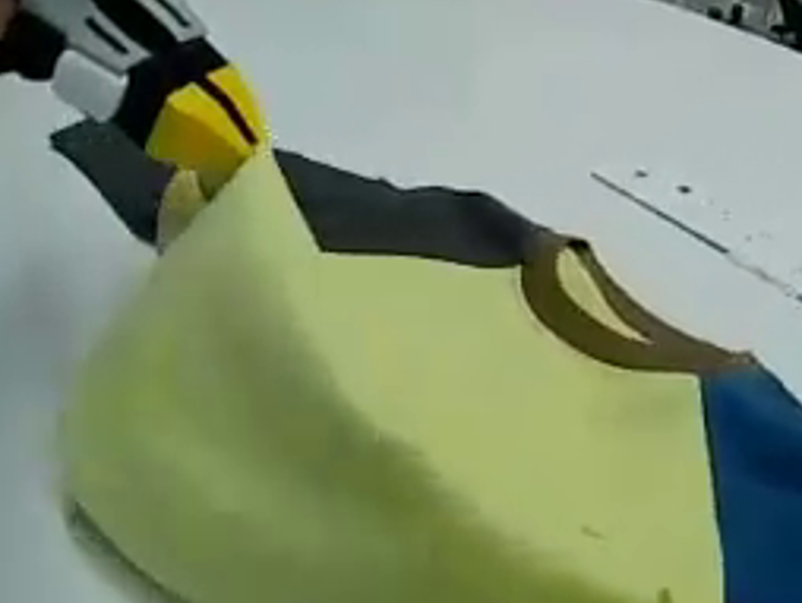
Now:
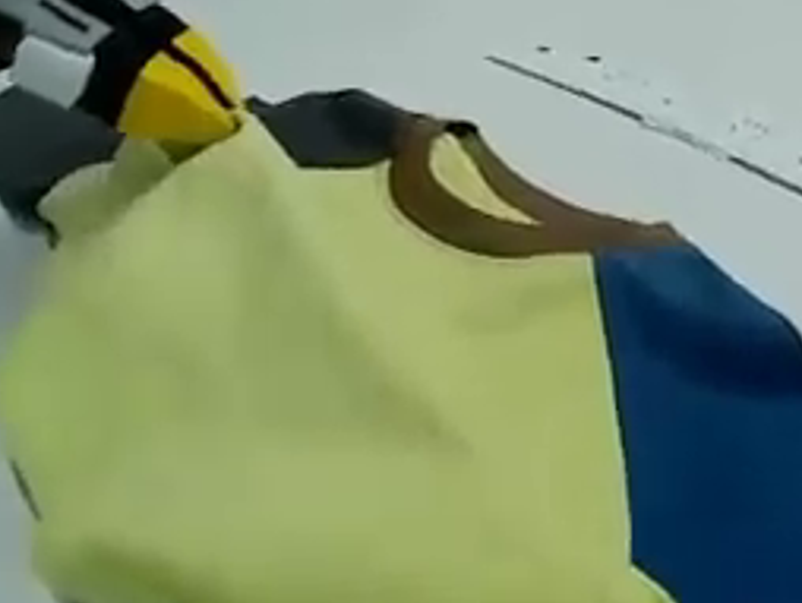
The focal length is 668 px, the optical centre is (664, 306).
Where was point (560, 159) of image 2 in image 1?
[658, 283]
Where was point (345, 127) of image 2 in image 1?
[474, 228]
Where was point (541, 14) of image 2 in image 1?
[631, 133]
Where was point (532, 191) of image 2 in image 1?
[641, 311]
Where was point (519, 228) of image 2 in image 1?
[632, 344]
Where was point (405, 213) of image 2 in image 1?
[539, 317]
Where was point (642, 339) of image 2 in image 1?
[735, 448]
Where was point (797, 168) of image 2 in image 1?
out of view
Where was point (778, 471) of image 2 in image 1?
out of view
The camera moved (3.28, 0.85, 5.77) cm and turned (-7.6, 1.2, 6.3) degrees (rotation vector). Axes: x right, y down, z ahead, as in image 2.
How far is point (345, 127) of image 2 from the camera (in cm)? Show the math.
Same point in image 1: (474, 228)
Lens distortion: too large to triangulate
Depth by eye: about 27.6 cm
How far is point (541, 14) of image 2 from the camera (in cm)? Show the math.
Same point in image 1: (631, 133)
Lens distortion: too large to triangulate
Depth by eye: about 43.8 cm
